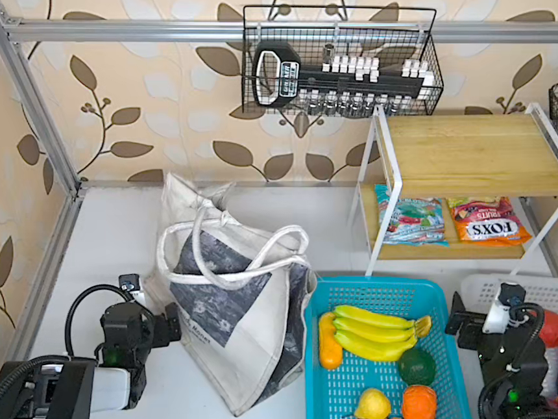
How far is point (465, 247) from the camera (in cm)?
89.6
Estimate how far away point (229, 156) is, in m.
1.200
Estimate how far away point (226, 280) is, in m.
0.767
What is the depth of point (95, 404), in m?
0.578
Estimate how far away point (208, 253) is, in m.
0.843
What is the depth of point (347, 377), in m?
0.913
